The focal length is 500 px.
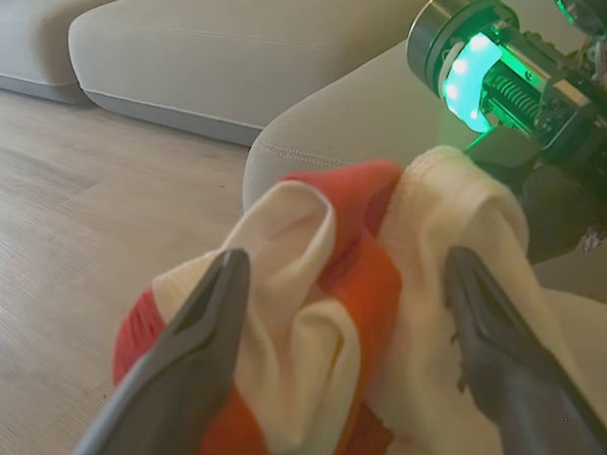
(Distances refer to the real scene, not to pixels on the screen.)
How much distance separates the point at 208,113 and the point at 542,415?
4.536 feet

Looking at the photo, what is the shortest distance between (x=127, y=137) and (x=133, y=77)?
0.688ft

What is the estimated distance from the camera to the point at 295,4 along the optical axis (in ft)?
4.413

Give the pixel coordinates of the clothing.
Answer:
[315,330]

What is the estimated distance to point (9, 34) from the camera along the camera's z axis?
1.838 metres

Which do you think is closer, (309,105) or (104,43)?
(309,105)

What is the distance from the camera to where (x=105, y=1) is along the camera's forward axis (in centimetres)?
180.3

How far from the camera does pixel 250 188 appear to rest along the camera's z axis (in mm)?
733

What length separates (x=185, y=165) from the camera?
1439 millimetres

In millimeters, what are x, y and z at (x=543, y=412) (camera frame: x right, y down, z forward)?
(34, 27, 69)

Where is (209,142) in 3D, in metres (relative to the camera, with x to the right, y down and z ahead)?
(-0.284, -0.260, 1.550)

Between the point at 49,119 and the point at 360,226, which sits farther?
the point at 49,119

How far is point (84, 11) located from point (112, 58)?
0.367 m

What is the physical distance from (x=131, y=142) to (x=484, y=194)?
1.630 metres

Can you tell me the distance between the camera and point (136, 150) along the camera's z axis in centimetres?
155.7

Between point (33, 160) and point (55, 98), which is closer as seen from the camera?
point (33, 160)

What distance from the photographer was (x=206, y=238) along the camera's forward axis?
1.138 m

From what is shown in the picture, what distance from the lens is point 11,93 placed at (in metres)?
2.159
